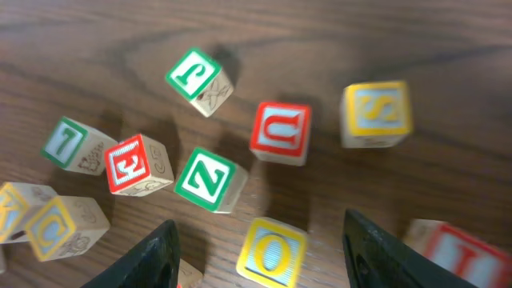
how much do we shift the wrist sideways to center the fingers on the yellow-faced cube @ (68, 225)
Use centimeters.
For the yellow-faced cube @ (68, 225): 11.4 cm to the left.
What is the lateral distance, with direction, from the gripper tips to the block @ (274, 248)? Use centimeters.
It comes to 1.1 cm to the right.
The block @ (274, 248): how far above or below the gripper axis, as the wrist camera sees it? Use centimeters.
Estimate: 3.1 cm down.
find the forward offset of the block @ (274, 248) from the fingertips along the approach axis
Use centimeters.
Close to 2.5 cm.
how far ahead along the gripper direction is the yellow-faced cube @ (68, 225)
Use centimeters.
Still 5.0 cm.
